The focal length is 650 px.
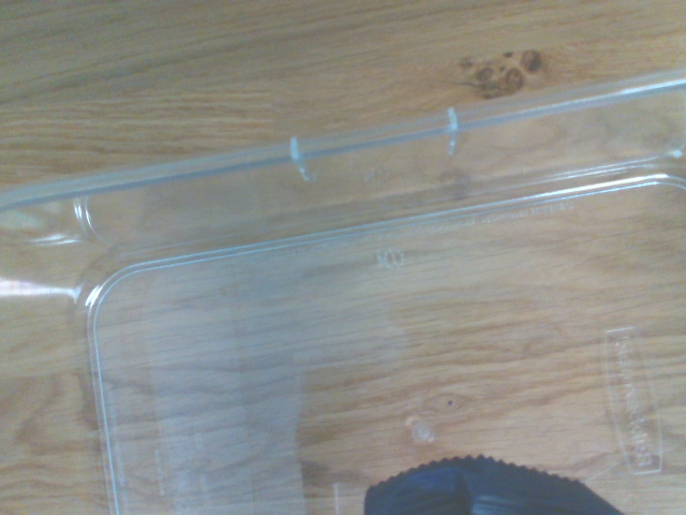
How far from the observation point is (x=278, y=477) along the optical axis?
0.230 metres

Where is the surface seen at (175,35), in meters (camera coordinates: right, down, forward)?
(-0.063, -0.080, 0.243)

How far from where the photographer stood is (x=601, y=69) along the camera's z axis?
0.231 meters

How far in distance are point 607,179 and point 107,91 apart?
0.604 feet

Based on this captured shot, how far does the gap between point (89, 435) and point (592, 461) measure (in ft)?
0.580

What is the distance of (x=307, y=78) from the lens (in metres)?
0.239

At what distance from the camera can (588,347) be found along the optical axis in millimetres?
226

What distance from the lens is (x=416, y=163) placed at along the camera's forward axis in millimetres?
234

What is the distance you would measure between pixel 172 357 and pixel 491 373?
11.4 centimetres

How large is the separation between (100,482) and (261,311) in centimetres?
8.4

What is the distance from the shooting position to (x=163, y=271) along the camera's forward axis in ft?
0.782

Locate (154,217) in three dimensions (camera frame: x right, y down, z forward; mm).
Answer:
(-70, -13, 240)

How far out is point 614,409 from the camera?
0.736 feet

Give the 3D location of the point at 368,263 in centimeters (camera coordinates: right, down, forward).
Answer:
(0.9, 0.4, 23.3)

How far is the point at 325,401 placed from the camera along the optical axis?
0.231 metres

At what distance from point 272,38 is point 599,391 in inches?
6.73

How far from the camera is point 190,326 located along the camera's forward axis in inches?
9.30

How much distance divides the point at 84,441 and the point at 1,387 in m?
0.037
